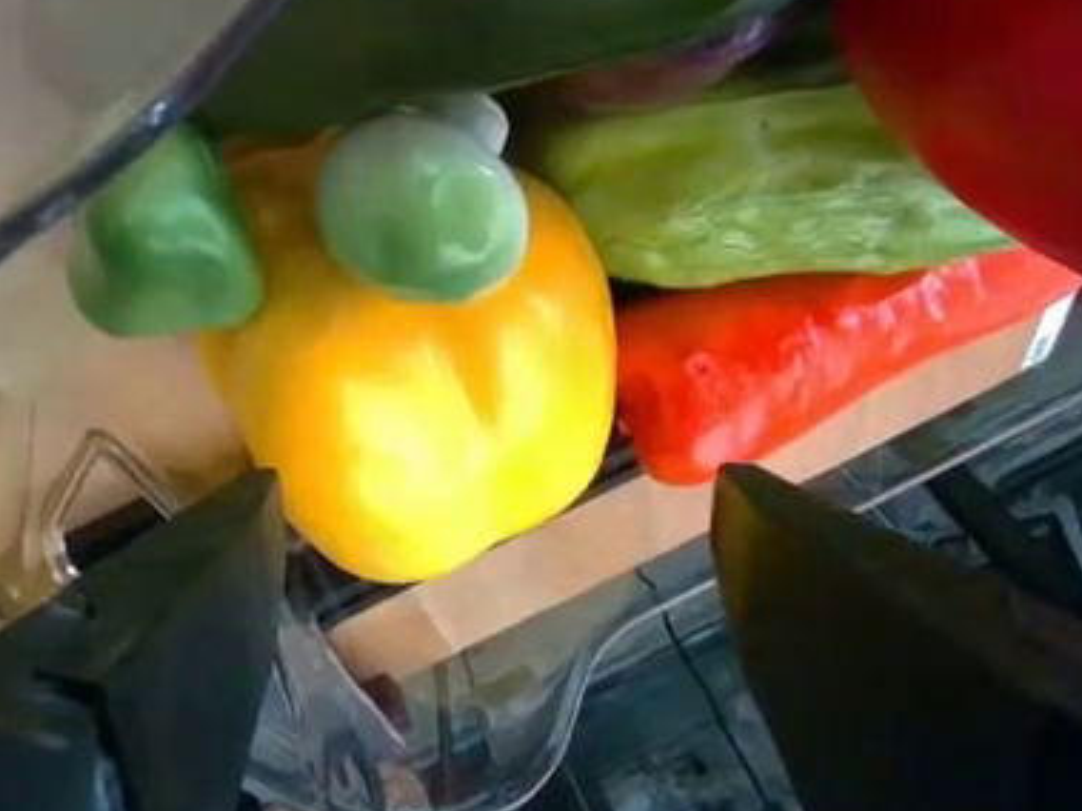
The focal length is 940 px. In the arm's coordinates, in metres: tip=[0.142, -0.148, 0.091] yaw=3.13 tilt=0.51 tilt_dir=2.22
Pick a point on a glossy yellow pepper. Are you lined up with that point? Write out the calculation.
Glossy yellow pepper: at (421, 409)
Spot straight below the gripper: (392, 318)
Offset right in the picture: about 0.003 m
Offset up in the picture: about -0.015 m
Picture right, in the arm's axes = (cos(yaw), sin(yaw)) = (cos(3.13), sin(3.13)) = (-1.000, 0.012)
Picture up, in the arm's axes = (-sin(yaw), cos(yaw)) = (-0.012, -1.000)
Move = offset right * picture right + offset up * picture up = 0.003 * (-1.000, 0.012) + (-0.015) * (-0.012, -1.000) = (-0.003, 0.015) m
Target = tip + move = (0.142, -0.148) + (-0.003, 0.015) = (0.139, -0.133) m
Distance to move = sqrt((-0.003)^2 + 0.015^2) = 0.015 m
Lined up (within 0.02 m)? 0.015 < 0.02, so yes
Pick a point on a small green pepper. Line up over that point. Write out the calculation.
Small green pepper: at (167, 281)
Spot straight below the gripper: (392, 318)
Offset right in the picture: about -0.030 m
Offset up in the picture: about 0.017 m
Picture right, in the arm's axes = (cos(yaw), sin(yaw)) = (cos(3.13), sin(3.13)) = (-1.000, 0.012)
Picture up, in the arm's axes = (-sin(yaw), cos(yaw)) = (-0.012, -1.000)
Move = offset right * picture right + offset up * picture up = -0.030 * (-1.000, 0.012) + 0.017 * (-0.012, -1.000) = (0.030, -0.017) m
Target = tip + move = (0.142, -0.148) + (0.030, -0.017) = (0.172, -0.165) m
Distance to move = sqrt(0.030^2 + (-0.017)^2) = 0.034 m
Lined up to begin with (within 0.02 m)? 0.034 >= 0.02, so no
